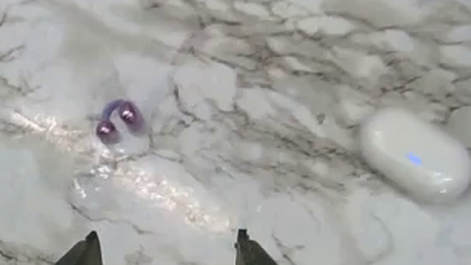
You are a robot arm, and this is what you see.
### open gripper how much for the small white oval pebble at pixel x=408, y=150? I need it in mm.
The small white oval pebble at pixel x=408, y=150: about 38 millimetres.

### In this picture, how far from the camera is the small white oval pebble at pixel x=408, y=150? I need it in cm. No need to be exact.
The small white oval pebble at pixel x=408, y=150 sits about 34 centimetres away.

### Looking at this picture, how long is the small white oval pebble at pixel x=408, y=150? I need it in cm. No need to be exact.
My estimate is 7 centimetres.

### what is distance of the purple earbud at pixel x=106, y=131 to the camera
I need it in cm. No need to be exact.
It's 38 centimetres away.

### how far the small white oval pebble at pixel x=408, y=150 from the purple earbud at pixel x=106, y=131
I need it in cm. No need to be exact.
My estimate is 18 centimetres.

